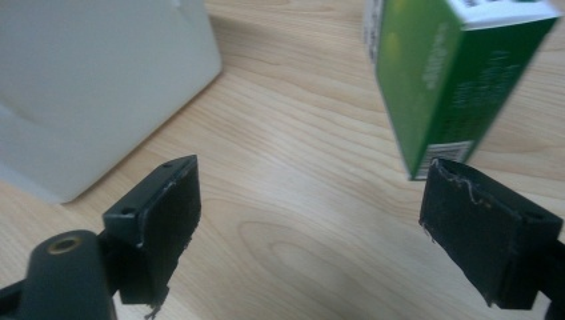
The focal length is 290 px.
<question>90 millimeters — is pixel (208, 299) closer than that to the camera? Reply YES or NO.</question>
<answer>NO</answer>
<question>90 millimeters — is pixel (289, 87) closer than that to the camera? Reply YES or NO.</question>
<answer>NO</answer>
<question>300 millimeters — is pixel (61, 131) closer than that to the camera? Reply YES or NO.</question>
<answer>YES</answer>
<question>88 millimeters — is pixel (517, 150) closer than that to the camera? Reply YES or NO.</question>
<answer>NO</answer>
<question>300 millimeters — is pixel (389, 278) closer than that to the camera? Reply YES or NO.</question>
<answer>YES</answer>
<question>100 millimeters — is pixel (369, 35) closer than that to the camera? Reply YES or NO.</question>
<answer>NO</answer>
